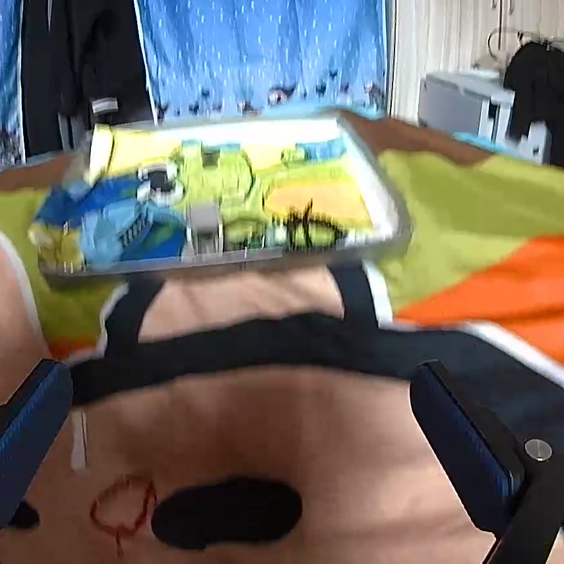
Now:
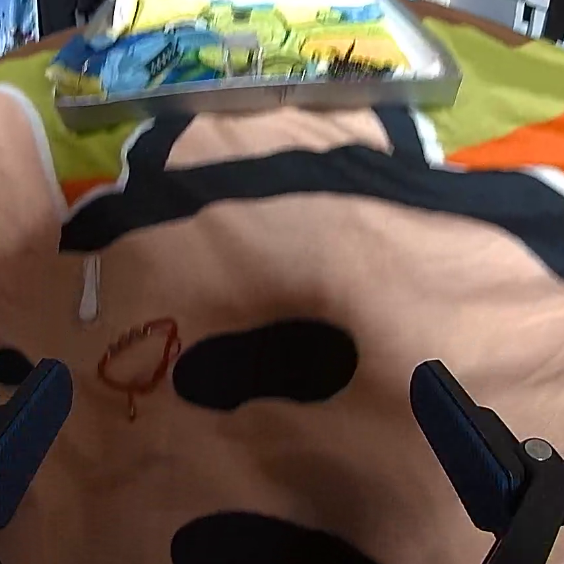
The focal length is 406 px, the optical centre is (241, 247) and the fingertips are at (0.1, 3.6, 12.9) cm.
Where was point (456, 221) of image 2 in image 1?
[397, 386]
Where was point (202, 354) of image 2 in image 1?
[174, 504]
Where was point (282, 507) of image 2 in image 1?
out of view
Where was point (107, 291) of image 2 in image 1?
[93, 447]
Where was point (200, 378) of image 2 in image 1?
[173, 524]
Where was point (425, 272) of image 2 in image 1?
[365, 435]
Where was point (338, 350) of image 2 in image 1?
[286, 503]
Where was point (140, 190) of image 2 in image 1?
[118, 359]
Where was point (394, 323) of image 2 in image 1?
[334, 481]
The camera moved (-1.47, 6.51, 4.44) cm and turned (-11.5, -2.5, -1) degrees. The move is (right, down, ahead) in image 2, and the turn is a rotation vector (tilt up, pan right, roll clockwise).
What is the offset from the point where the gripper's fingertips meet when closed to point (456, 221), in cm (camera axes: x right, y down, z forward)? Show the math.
Match in image 1: (397, 386)
Lens distortion: too large to triangulate
Depth by eye ≈ 23.6 cm
Right of the camera ≈ 13.9 cm
Down from the camera ≈ -1.7 cm
From the fingertips = (right, down, depth) - fingertips = (13.9, -1.7, 23.6) - (0.1, 3.6, 12.9) = (13.8, -5.3, 10.7) cm
Would the fingertips close on that exact spot? no
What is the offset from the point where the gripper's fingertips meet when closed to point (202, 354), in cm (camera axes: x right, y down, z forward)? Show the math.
Match in image 1: (174, 504)
Lens distortion: too large to triangulate
Depth by eye ≈ 22.5 cm
Right of the camera ≈ -2.2 cm
Down from the camera ≈ 6.1 cm
From the fingertips = (right, down, depth) - fingertips = (-2.2, 6.1, 22.5) - (0.1, 3.6, 12.9) = (-2.3, 2.5, 9.6) cm
Would the fingertips close on that exact spot? no
